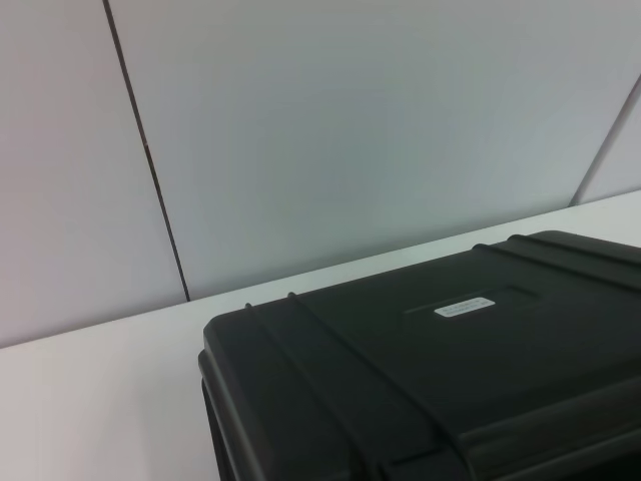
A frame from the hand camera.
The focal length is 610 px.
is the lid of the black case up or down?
down, looks shut
What's the distance between pixel (192, 200) and the panelled grey wall seen at (351, 131)? (in inches) Use a full sentence.
The actual distance between pixel (192, 200) and the panelled grey wall seen at (351, 131) is close to 6.4 inches.
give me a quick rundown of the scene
A black hard-shell case with raised ridges and a small pale label sits on a white surface, partly cut off by the frame. Behind it is a plain light grey wall with dark seams between the panels.
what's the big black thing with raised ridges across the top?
a hard plastic case
